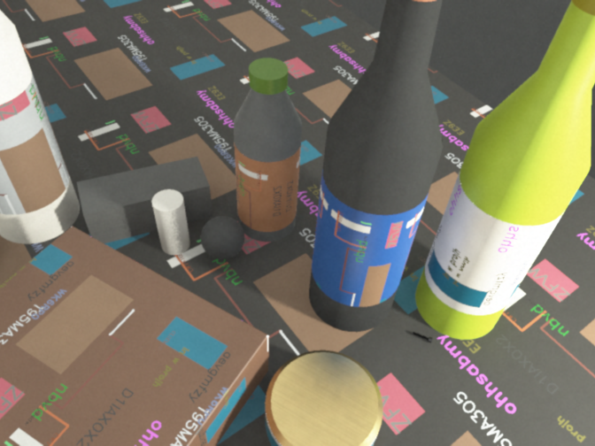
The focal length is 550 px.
**Out of the spot at pixel (281,162) and the can @ (322,402), which one is the farther away?**
The spot at pixel (281,162).

**Out of the spot at pixel (560,73) and the cylinder @ (171,221), which one is the farther away?**
The cylinder @ (171,221).

**Out of the ball @ (222,237) and the spot at pixel (510,232), which one is the farther away?**
The ball @ (222,237).

**Out of the spot at pixel (511,302) and the spot at pixel (24,17), which one is the farther away?**
The spot at pixel (24,17).

